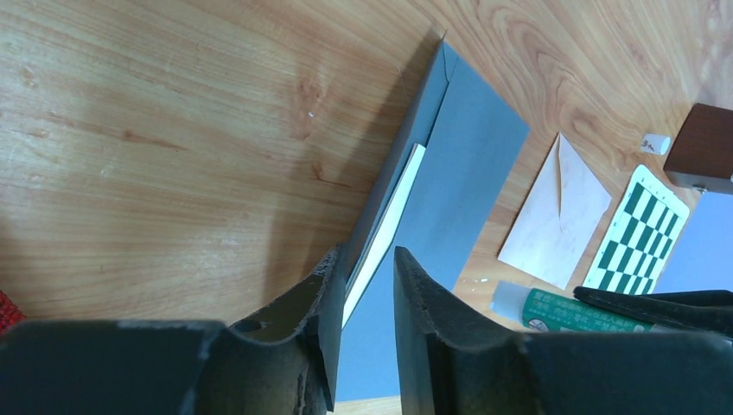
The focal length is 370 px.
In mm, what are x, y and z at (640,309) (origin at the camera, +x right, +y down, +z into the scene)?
(106, 39, 147)

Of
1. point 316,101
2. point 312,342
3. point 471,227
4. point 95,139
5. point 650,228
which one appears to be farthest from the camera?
point 650,228

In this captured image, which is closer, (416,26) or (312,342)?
(312,342)

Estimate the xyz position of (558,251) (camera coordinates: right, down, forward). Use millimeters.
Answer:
(181, 39, 363)

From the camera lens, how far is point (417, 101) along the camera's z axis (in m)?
0.20

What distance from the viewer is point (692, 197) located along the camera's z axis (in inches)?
24.52

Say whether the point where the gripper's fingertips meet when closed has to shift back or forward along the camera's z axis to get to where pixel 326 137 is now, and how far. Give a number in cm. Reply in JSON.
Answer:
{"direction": "forward", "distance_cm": 2.5}

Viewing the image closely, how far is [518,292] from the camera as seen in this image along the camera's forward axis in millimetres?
178

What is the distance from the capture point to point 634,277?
0.57 meters

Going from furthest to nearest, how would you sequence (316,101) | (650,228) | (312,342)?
(650,228) > (316,101) > (312,342)

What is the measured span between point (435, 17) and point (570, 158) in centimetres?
19.1

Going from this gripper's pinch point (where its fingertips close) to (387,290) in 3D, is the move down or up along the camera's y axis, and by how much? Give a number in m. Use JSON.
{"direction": "down", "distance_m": 0.032}

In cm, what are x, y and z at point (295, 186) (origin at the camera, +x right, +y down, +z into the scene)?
(-3.6, -1.1, 17.3)

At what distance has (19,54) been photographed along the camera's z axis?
0.349ft

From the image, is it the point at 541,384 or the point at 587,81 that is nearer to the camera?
the point at 541,384

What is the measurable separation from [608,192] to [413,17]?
32.5 centimetres

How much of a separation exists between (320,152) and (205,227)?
0.06 metres

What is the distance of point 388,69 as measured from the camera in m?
0.18

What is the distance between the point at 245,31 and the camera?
139mm

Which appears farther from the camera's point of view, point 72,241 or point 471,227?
point 471,227

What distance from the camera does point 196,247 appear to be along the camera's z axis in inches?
6.10

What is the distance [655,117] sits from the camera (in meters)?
0.41

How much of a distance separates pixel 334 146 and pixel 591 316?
0.14 meters

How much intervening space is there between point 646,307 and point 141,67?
0.675 feet

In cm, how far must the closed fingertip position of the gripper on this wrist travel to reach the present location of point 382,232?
6.3

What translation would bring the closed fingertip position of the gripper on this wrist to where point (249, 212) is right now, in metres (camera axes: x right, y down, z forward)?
(-0.053, -0.017, 0.014)

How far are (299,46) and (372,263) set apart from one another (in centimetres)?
12.0
